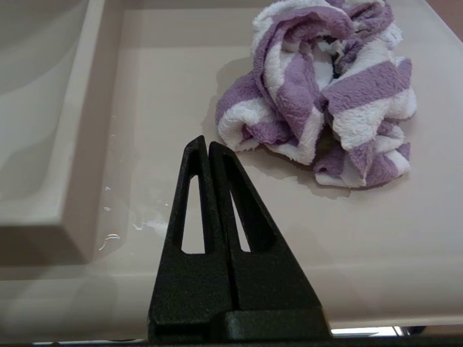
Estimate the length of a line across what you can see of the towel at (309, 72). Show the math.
Actual size ≈ 13.5 cm
Edge pixels: (251, 50), (414, 113)
Apparent size = √((414 - 251)² + (113 - 50)²) = 175 px
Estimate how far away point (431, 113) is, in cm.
27.9
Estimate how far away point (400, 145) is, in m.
0.245
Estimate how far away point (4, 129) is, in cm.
33.2
